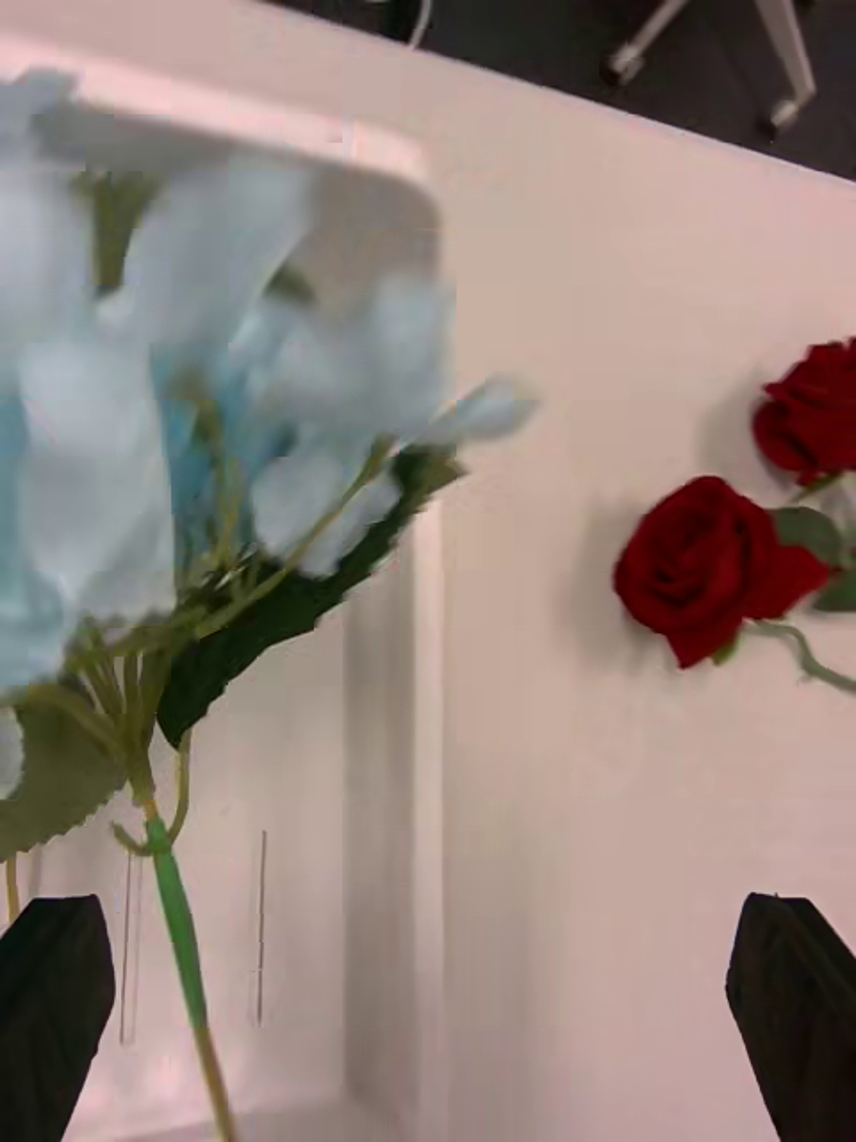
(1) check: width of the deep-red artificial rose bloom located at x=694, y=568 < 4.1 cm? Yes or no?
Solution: no
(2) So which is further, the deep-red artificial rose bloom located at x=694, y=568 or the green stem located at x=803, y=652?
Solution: green stem
